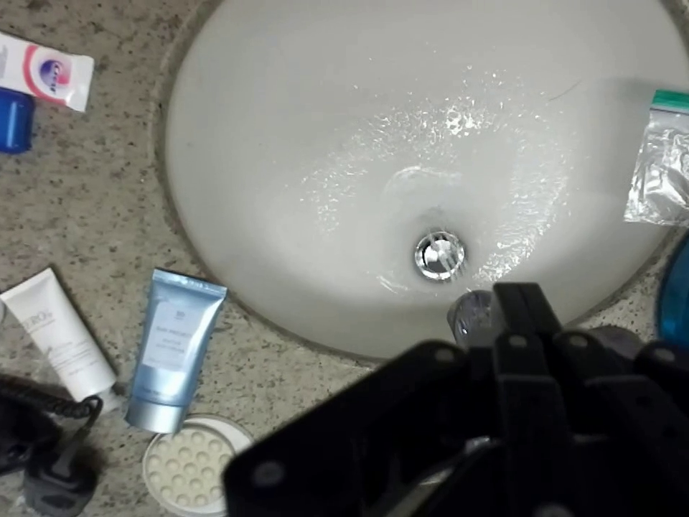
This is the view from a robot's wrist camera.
- If the image were rotated 180 degrees, which side of the light blue tube at pixel [186, 299] would the white tube at pixel [36, 300] be on, left or right?
- Right
- Keeping the white tube at pixel [36, 300] visible while masking the light blue tube at pixel [186, 299], from which side of the image should a card slide in: right or left?
- Right
